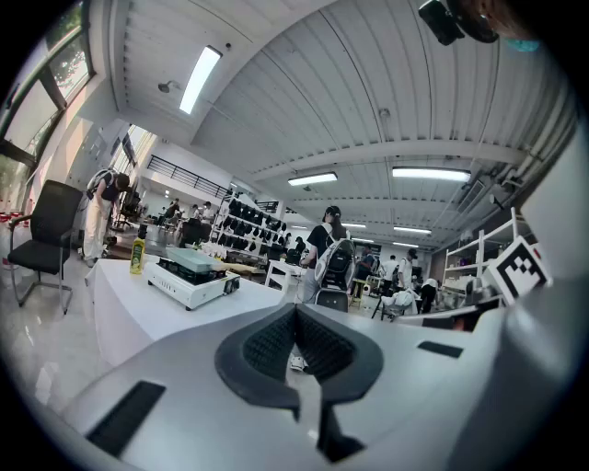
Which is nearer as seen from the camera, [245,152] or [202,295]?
[202,295]

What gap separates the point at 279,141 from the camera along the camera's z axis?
236.9 centimetres

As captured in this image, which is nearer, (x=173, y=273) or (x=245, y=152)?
(x=173, y=273)

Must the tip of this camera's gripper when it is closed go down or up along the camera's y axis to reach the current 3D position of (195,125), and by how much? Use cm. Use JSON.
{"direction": "up", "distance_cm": 213.9}

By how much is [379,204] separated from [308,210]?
228.0 cm

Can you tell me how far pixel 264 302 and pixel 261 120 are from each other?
2.631 metres

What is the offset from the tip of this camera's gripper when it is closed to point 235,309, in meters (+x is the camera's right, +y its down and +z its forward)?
(-0.223, 0.221, 0.350)

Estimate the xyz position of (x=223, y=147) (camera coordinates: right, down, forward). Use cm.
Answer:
(-166.3, -210.2, 278.6)

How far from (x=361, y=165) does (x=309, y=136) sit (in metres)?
1.149

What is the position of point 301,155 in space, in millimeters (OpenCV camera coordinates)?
(172, -1676, 2679)

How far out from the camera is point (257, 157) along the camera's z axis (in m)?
3.053

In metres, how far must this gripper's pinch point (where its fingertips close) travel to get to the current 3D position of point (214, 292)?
0.491

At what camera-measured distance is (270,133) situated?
7.256 feet

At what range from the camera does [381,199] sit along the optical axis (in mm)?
3423

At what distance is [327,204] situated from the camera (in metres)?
4.374

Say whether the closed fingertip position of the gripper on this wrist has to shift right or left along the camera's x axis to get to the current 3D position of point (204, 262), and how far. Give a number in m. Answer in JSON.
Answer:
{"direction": "left", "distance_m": 0.420}

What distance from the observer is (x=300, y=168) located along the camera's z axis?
287.8 centimetres

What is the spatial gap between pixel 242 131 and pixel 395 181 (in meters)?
3.299

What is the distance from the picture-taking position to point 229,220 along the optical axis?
118.13 inches

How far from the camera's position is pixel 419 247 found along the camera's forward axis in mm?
4177

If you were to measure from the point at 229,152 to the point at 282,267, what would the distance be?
3.084 metres

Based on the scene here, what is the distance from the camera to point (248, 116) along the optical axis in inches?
72.69

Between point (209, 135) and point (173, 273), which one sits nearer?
point (173, 273)

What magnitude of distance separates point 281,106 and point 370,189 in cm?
269.1

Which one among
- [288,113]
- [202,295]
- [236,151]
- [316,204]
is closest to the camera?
[202,295]

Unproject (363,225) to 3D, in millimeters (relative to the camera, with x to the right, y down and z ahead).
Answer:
(2529, -361, 4727)

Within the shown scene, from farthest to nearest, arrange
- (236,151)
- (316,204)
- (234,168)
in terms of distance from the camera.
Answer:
1. (316,204)
2. (234,168)
3. (236,151)
